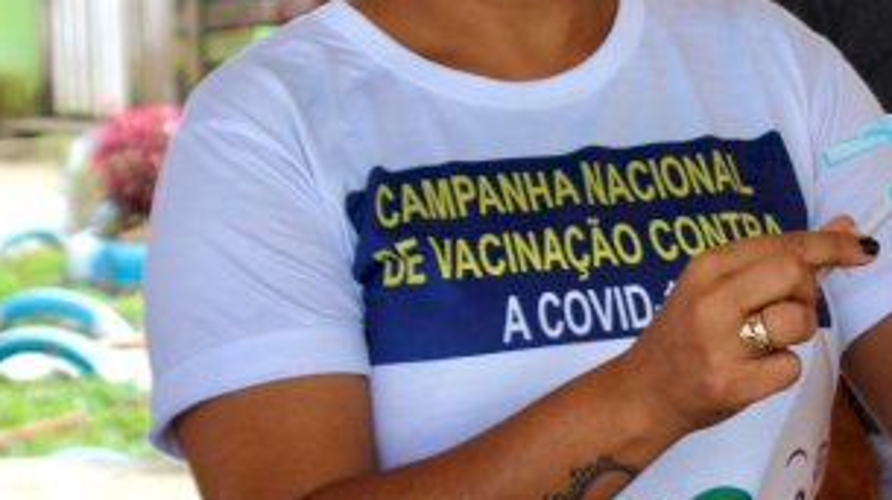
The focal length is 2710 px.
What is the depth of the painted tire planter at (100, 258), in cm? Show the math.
Edges: (64, 261), (146, 261)
Real size ≈ 31.6 cm
Size in the image = 146 - 64 = 82 px
Depth = focal length * real size / size in the image = 2710 * 31.6 / 82 = 1044.3 cm
